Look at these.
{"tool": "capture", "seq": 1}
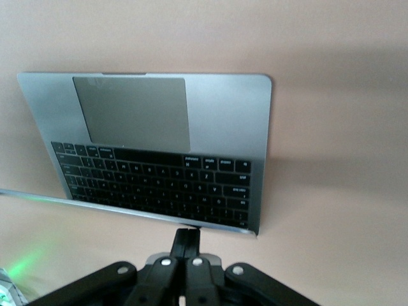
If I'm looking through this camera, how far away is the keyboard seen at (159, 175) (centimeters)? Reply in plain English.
31.4 cm.
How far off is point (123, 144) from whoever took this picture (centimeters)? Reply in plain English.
Maybe 30.5 cm.
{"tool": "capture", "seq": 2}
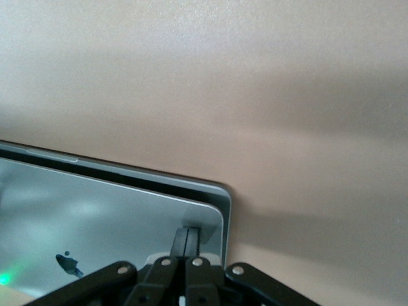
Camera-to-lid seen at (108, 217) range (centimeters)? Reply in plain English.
18.6 cm from the camera.
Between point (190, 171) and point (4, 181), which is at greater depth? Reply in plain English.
Point (4, 181), by depth.
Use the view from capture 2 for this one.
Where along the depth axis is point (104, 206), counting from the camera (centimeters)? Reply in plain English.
Roughly 18.2 cm.
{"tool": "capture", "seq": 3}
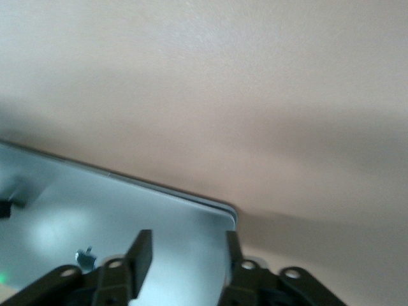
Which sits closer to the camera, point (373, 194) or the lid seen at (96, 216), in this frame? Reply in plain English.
The nearer one is point (373, 194).
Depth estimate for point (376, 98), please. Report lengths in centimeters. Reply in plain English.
I'd estimate 16.1 cm.
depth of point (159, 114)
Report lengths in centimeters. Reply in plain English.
It's 20.8 cm away.
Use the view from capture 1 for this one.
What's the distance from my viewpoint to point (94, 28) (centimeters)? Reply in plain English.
I'd estimate 25.1 cm.
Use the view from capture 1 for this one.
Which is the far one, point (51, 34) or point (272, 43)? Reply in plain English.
Probably point (51, 34).
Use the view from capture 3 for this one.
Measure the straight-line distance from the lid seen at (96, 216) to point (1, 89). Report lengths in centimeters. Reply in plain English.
Straight line: 16.3 cm.
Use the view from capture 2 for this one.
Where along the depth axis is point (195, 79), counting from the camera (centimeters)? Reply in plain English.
Roughly 14.9 cm.
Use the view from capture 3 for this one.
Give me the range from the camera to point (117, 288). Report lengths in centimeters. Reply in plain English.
Roughly 9.2 cm from the viewpoint.
